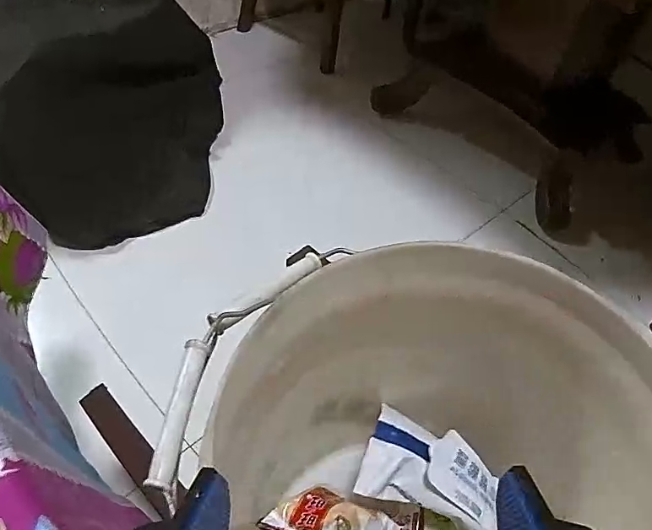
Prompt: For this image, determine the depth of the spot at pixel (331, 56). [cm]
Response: 135.8 centimeters

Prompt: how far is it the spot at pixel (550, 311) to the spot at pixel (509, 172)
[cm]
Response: 95.3 centimeters

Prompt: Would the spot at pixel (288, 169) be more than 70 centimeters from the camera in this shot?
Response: yes

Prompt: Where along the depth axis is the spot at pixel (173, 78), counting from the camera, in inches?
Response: 43.6 inches

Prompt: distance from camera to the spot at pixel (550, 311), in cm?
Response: 27.1 centimeters

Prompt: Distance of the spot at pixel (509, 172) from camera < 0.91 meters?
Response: no

